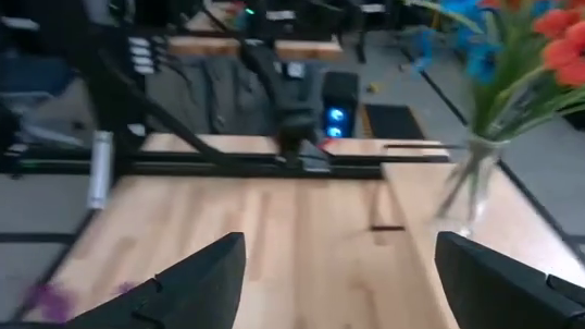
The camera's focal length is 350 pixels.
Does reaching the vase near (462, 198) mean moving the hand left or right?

right

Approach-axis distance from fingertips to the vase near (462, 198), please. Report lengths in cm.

30.4 cm

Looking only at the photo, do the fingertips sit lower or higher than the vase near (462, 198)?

lower

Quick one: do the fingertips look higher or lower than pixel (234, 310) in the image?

higher

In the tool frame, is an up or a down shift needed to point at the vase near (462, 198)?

down

